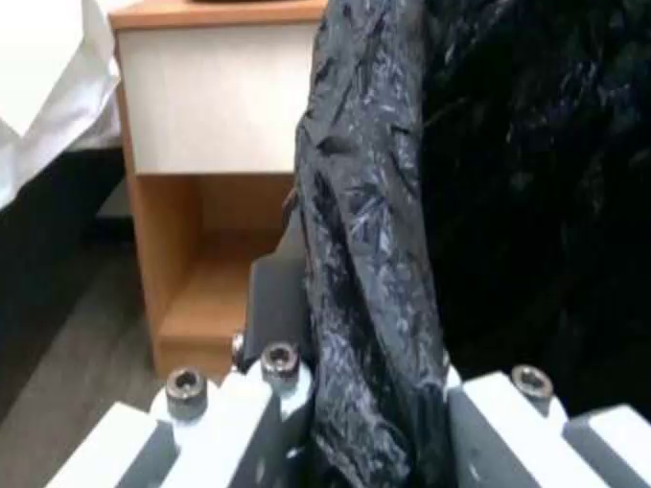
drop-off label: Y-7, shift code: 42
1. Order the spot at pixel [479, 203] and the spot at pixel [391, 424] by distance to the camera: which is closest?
the spot at pixel [391, 424]
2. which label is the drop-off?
The drop-off label is Y-7.
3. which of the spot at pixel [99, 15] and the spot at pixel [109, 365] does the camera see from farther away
the spot at pixel [109, 365]
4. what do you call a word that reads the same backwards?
a palindrome
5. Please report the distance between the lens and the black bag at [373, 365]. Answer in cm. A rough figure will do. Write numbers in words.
nine centimetres
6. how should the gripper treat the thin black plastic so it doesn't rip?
grip gently, lift slowly, avoid sharp edges
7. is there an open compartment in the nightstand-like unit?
yes, under the drawer
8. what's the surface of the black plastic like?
crinkled and shiny
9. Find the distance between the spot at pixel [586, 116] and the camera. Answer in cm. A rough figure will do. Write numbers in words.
eighteen centimetres
